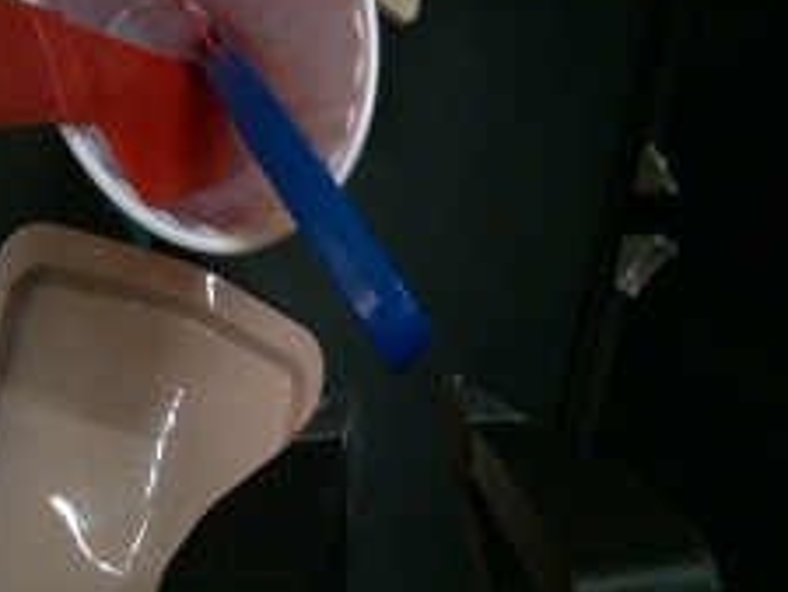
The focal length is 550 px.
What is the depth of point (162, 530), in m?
0.251
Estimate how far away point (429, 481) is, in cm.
30.7
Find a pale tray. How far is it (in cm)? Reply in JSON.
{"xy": [124, 429], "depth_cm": 24.2}
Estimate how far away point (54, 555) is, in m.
0.231
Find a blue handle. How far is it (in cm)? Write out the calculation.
Location: (316, 211)
Edges: (294, 216), (338, 188)
Apparent span = √((338 − 294)² + (216 − 188)²) = 52 px
Real span ≈ 1.2 cm
Depth = focal length × real span / apparent span = 550 × 1.2 / 52 = 12.7 cm
